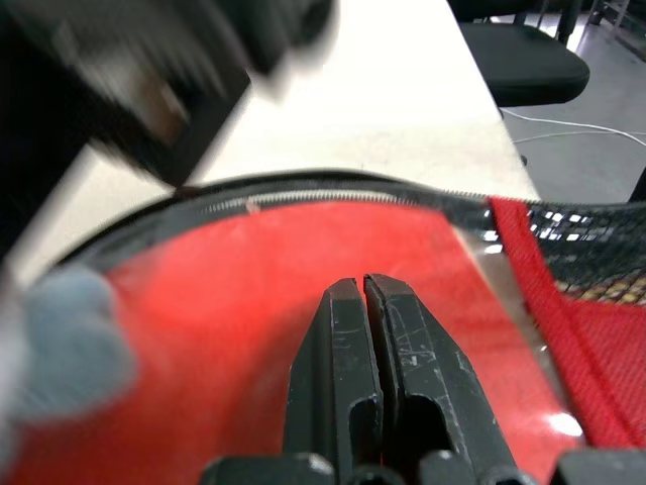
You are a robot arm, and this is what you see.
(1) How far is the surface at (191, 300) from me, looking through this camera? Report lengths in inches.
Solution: 4.2
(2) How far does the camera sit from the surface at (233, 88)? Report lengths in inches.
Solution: 2.9
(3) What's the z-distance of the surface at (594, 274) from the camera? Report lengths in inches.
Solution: 4.6
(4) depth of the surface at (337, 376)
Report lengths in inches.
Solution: 2.4
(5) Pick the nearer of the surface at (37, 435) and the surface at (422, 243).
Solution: surface at (37, 435)
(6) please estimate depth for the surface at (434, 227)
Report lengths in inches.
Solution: 5.2
